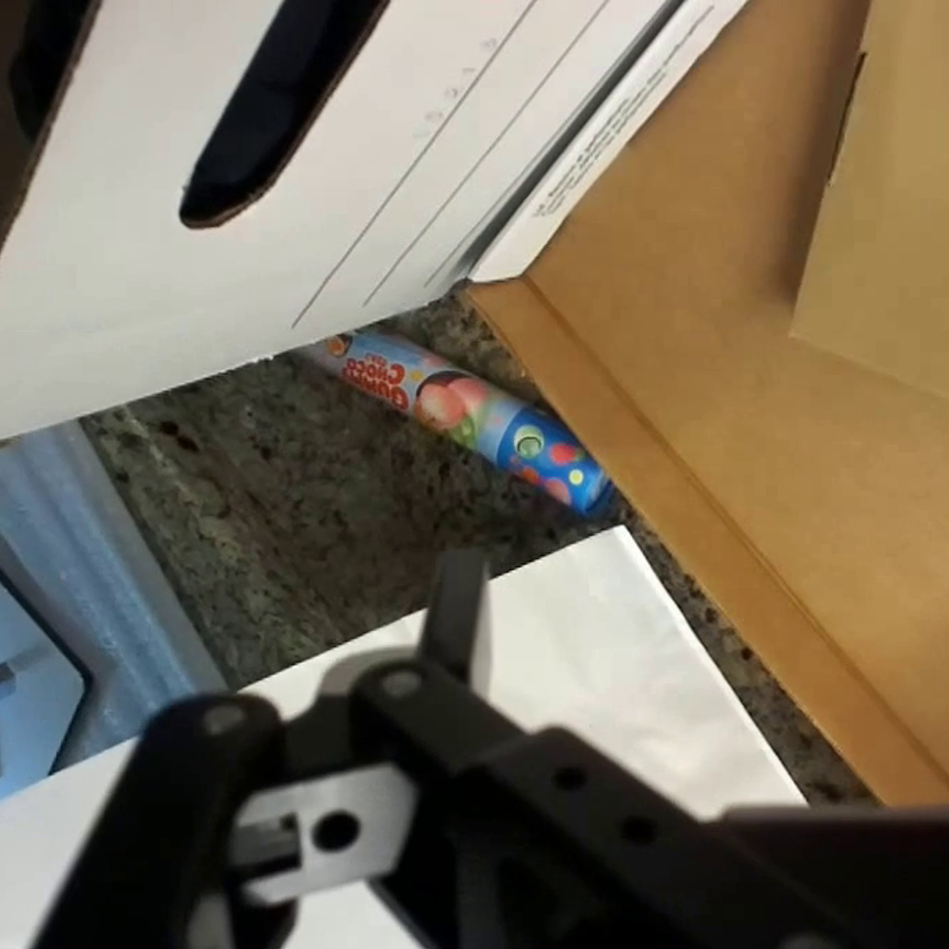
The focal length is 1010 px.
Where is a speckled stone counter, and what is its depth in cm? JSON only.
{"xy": [263, 524], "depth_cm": 50.1}
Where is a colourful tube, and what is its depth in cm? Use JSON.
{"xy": [471, 420], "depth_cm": 48.6}
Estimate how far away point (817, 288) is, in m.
0.380
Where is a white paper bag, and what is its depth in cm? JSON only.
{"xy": [568, 661], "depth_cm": 42.6}
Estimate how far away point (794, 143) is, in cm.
38.6
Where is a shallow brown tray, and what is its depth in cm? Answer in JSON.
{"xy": [857, 482], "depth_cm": 42.7}
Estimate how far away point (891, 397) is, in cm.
40.7
